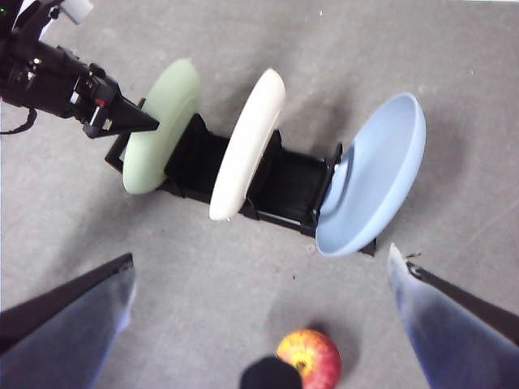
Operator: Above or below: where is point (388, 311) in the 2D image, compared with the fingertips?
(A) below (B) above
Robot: A
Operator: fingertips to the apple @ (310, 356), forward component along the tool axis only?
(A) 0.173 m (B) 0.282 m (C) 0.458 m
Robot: A
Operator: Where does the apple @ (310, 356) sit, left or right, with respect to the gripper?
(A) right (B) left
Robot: A
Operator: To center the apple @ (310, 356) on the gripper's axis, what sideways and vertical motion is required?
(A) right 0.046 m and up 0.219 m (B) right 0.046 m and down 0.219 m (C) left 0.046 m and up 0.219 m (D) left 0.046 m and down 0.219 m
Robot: B
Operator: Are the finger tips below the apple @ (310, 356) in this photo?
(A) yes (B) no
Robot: B
